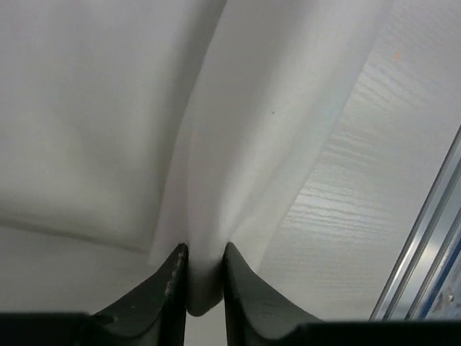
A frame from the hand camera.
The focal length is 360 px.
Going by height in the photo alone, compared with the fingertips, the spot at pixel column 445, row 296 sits lower.
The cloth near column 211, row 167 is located 0.034m from the end effector's fingertips.
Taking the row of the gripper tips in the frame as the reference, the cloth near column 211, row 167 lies above it.
